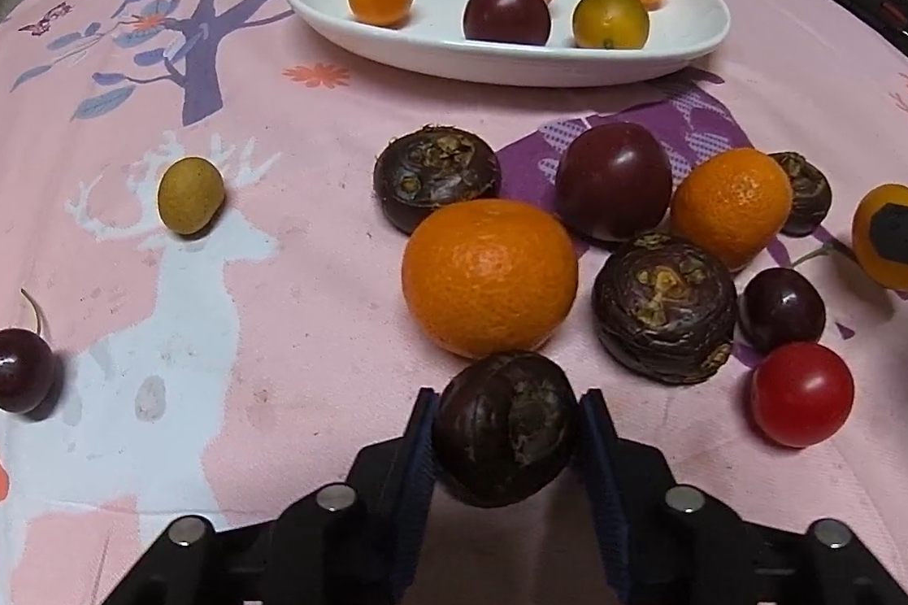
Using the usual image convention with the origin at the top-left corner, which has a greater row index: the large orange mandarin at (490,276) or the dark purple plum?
The large orange mandarin
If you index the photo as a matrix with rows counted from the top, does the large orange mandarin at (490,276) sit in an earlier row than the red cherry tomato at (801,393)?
Yes
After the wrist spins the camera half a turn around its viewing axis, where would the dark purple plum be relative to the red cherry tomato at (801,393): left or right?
Right
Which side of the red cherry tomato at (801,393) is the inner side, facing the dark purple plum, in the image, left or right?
Left
